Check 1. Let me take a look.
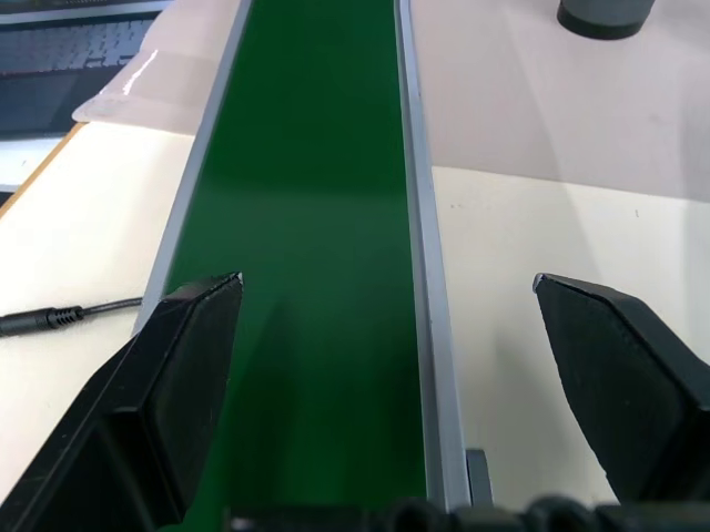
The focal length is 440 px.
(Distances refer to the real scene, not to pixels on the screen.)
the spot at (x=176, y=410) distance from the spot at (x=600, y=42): 39.0 cm.
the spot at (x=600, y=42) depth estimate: 32.6 cm.
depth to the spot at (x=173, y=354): 6.6 cm.
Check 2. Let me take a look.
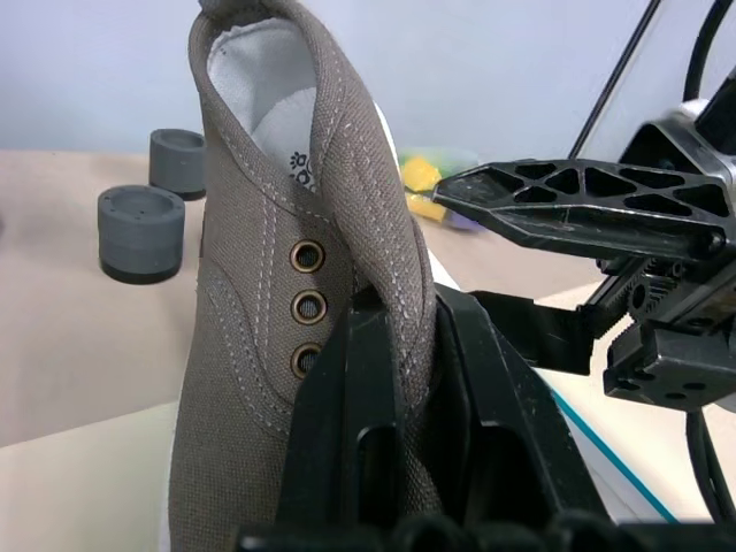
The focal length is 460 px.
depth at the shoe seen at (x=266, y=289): 10.0 cm.
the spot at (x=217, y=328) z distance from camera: 10.0 cm.
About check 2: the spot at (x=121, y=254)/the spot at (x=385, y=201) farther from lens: The spot at (x=121, y=254).
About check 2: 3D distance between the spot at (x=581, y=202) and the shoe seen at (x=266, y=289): 7.8 cm.
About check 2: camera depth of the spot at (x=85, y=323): 30.7 cm.
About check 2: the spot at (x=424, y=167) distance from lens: 61.0 cm.
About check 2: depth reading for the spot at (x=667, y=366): 12.5 cm.
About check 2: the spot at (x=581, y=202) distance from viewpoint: 10.9 cm.
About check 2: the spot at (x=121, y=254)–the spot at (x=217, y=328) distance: 27.7 cm.
